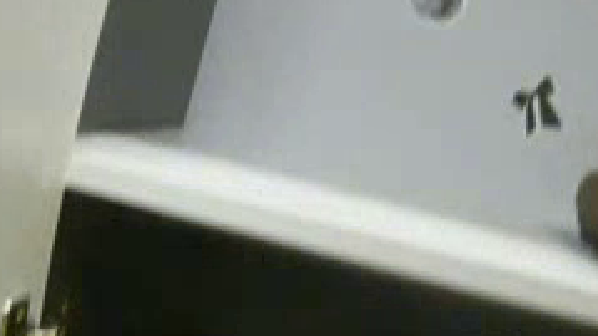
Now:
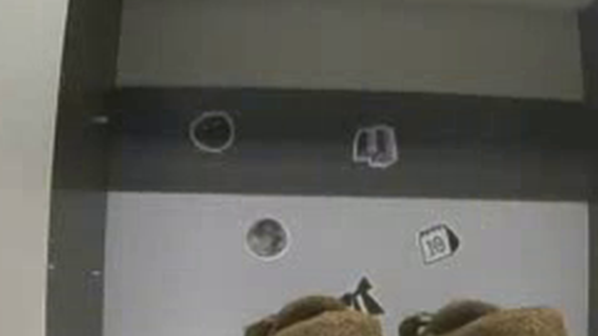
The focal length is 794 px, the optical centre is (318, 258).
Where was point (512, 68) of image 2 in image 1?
out of view
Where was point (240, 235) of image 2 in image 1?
out of view
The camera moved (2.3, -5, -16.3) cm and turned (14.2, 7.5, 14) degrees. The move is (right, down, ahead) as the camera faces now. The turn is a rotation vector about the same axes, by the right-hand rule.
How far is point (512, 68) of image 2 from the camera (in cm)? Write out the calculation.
Same point in image 1: out of view, so can't triangulate
Depth: about 74.7 cm
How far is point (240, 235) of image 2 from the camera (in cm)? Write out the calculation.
Same point in image 1: out of view, so can't triangulate
Depth: about 74.2 cm
